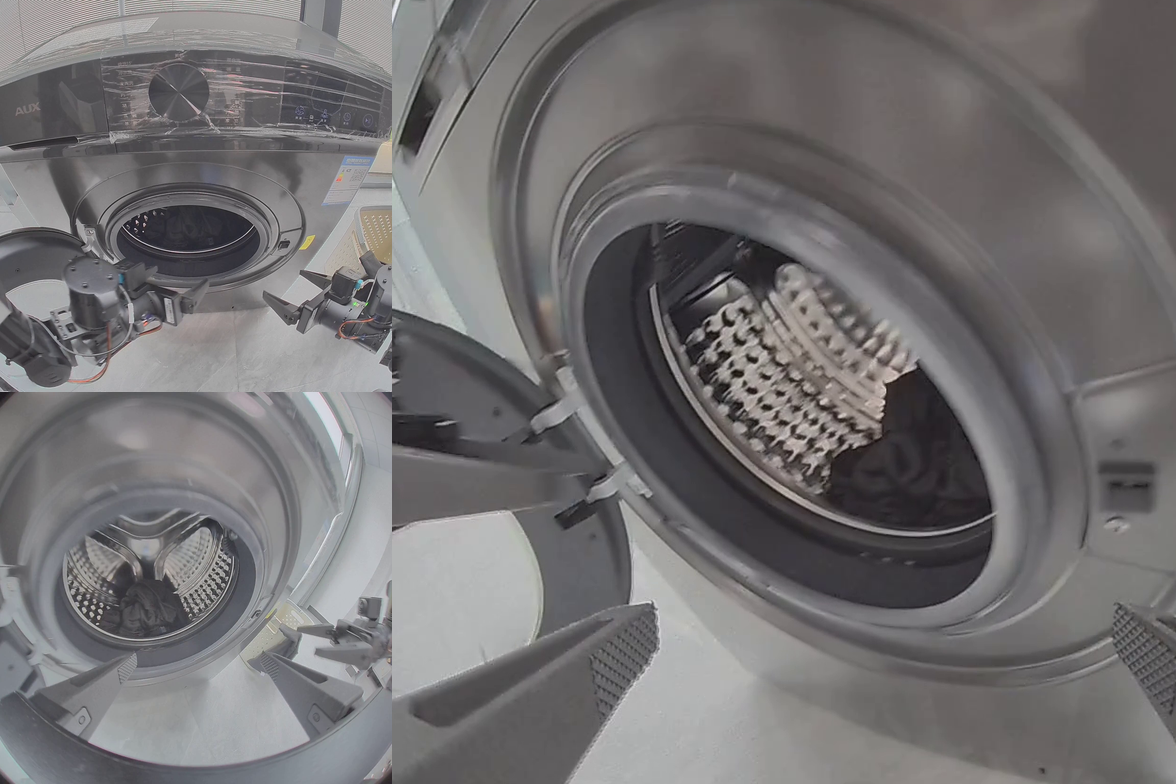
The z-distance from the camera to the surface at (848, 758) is 523 mm.
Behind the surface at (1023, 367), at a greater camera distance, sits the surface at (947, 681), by 172 mm.
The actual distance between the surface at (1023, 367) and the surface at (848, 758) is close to 591 mm.
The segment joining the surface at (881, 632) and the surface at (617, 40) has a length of 386 mm.
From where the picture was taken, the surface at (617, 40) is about 162 mm away.
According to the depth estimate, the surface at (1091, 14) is 78 mm from the camera.
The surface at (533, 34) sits 180 mm from the camera.
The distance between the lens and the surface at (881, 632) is 340 mm.
